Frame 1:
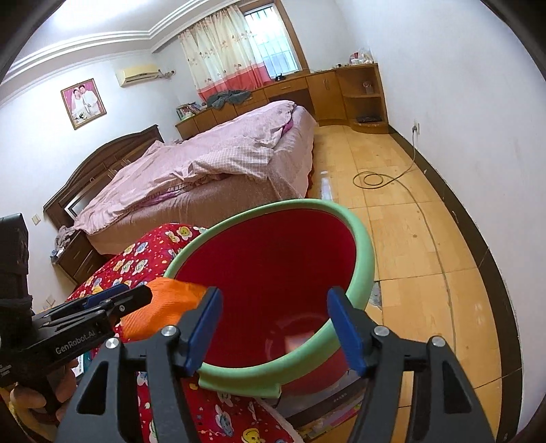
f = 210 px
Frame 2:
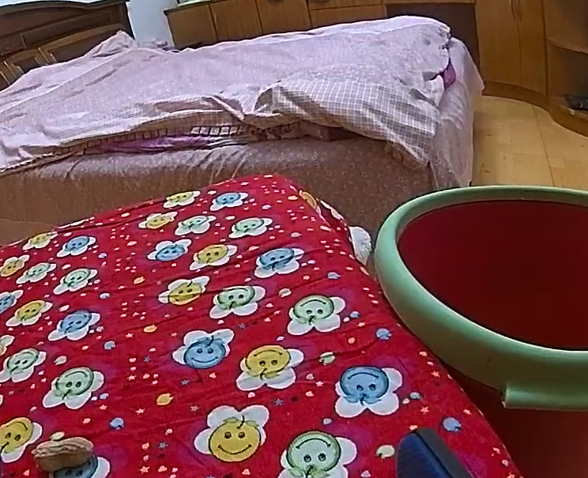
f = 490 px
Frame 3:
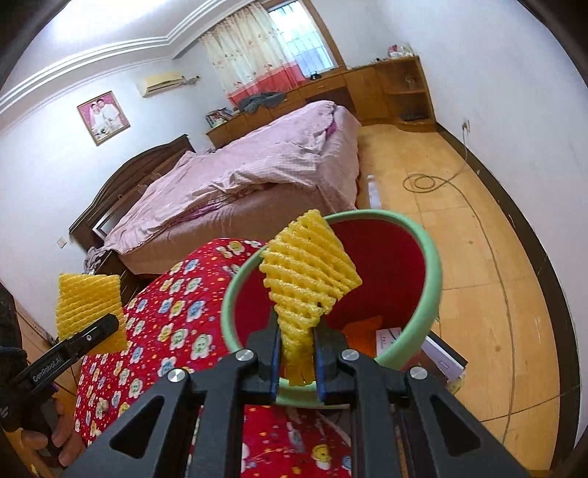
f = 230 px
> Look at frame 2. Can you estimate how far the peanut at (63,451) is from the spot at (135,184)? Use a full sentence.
The peanut at (63,451) lies at a distance from the spot at (135,184) of about 964 mm.
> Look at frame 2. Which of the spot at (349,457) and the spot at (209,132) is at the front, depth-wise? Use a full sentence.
Comparing the spot at (349,457) and the spot at (209,132), the smaller distance from the camera belongs to the spot at (349,457).
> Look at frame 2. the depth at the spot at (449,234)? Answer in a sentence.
The distance between the camera and the spot at (449,234) comes out to 411 mm.
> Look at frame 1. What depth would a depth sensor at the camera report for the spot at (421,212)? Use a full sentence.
Relative to the camera, the spot at (421,212) sits at a depth of 922 mm.
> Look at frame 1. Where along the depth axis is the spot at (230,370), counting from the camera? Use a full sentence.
The estimated depth of the spot at (230,370) from the camera is 132 mm.
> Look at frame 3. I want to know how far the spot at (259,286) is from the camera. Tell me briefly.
The scene depth at the spot at (259,286) is 314 mm.
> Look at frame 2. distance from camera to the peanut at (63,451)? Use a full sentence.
The photo places the peanut at (63,451) at a depth of 209 mm.
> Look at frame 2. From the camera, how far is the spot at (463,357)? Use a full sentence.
The camera sees the spot at (463,357) at a depth of 248 mm.
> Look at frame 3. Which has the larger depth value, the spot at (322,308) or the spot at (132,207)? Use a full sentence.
Between the spot at (322,308) and the spot at (132,207), the object deeper in the scene is the spot at (132,207).
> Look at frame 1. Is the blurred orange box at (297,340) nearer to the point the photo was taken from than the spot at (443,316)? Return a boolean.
true
